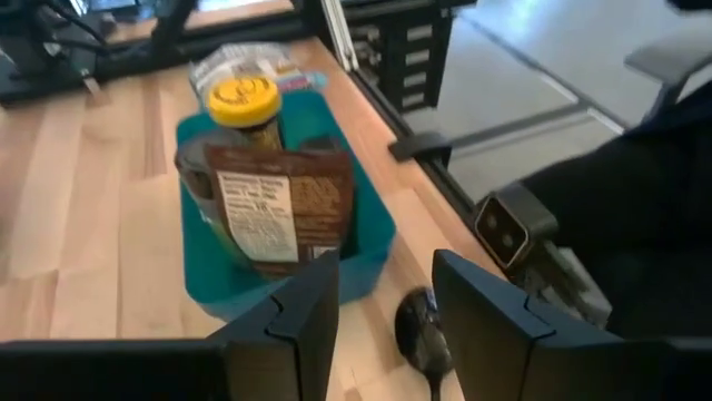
- If we cropped this photo down to only its right half, would the yellow lid still be in it?
= no
- If someone denied that the packet at pixel 240,65 is nearer the camera than the yellow lid, would they be right or wrong?
= right
- To make the yellow lid as far from the camera as the packet at pixel 240,65, which way would the yellow lid need to move, toward the camera or away from the camera?
= away from the camera
- Which way, right or left, is the correct direction to pan the camera to centre the yellow lid?
= left
- If I push the packet at pixel 240,65 from its right side, will it move toward the centre or away from the centre of the photo?
= away from the centre
